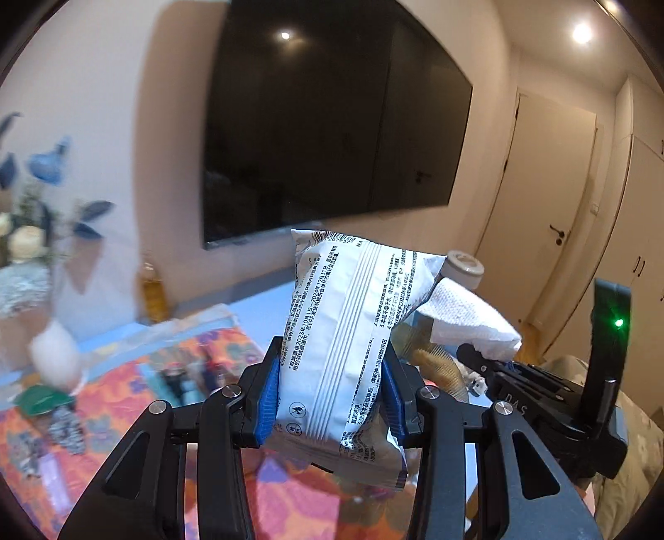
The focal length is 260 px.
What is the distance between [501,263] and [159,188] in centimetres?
256.2

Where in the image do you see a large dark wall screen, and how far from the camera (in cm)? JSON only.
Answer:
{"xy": [332, 125], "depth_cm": 38.4}

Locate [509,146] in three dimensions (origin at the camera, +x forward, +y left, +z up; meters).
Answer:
(1.638, -1.619, 1.180)

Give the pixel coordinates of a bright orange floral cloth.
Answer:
[124, 399]

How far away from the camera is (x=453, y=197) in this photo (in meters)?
1.228

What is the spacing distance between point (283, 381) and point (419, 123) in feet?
2.294

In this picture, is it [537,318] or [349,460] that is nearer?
[349,460]

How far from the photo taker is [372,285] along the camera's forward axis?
0.104 meters

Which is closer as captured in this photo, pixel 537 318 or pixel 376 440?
pixel 376 440

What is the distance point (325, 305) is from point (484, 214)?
2395 mm

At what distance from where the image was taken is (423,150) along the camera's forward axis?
63.4 centimetres

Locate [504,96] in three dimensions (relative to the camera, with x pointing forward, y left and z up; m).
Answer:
(1.228, -1.348, 1.394)

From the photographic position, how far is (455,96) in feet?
2.040

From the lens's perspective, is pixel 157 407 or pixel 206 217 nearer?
pixel 157 407

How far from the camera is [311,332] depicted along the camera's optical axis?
98mm

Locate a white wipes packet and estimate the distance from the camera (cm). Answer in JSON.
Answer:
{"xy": [345, 332], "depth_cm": 9.6}

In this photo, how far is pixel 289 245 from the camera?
0.601 meters

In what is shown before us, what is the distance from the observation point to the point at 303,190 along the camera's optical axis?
0.415m

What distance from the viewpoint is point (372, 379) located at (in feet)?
0.290

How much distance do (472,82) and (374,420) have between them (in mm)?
1441
